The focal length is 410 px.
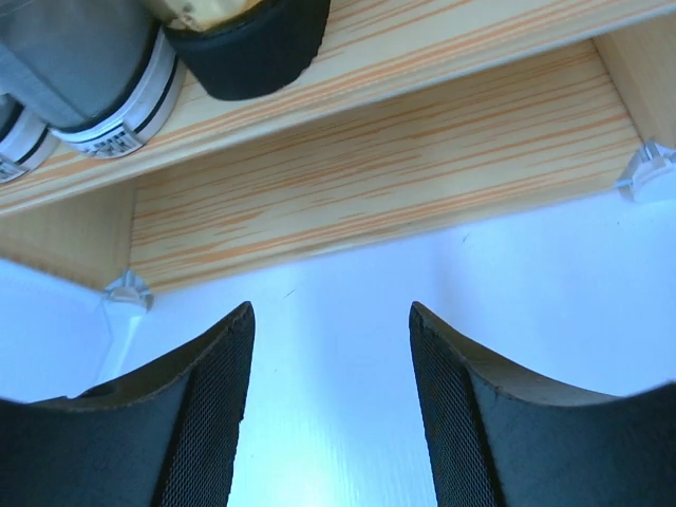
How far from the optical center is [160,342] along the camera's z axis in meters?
0.340

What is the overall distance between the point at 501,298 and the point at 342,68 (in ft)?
0.587

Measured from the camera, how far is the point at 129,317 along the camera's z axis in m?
0.351

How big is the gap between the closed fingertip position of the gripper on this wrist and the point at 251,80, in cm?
11.2

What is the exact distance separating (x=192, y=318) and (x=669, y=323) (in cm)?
32.9

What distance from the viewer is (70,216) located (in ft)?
0.997

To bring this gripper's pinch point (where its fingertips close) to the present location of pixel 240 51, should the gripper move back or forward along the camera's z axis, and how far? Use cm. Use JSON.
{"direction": "forward", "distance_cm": 2.4}

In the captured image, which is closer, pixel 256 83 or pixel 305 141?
pixel 256 83

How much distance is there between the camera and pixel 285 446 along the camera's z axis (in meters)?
0.280

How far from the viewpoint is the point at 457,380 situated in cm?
9.0

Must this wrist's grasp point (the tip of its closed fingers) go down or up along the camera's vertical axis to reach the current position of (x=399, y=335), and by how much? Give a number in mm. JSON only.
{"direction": "down", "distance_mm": 35}

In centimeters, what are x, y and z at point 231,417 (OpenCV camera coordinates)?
(-2.9, 4.5, 11.4)

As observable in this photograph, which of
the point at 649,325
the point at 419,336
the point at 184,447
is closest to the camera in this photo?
the point at 184,447

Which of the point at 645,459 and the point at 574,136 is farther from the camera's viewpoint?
the point at 574,136

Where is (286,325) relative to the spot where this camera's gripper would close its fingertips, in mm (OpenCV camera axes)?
(-35, 33, 163)

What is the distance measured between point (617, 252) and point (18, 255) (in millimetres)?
385

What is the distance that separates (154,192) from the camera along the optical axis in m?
0.380

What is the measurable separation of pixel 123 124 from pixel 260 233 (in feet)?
0.502

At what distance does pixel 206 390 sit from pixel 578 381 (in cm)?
23.4

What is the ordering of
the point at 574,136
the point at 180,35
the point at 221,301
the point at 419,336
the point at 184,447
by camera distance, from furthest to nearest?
the point at 221,301
the point at 574,136
the point at 180,35
the point at 419,336
the point at 184,447

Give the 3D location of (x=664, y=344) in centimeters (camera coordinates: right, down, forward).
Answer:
(19.1, 5.2, 23.7)

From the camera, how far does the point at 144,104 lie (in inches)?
7.63

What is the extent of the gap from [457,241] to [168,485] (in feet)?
0.846

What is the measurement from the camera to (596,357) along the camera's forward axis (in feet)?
0.804

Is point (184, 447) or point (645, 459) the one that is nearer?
point (645, 459)

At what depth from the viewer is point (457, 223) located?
30.0 centimetres

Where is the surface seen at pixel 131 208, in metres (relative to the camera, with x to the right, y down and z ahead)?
(-0.187, -0.042, 0.375)
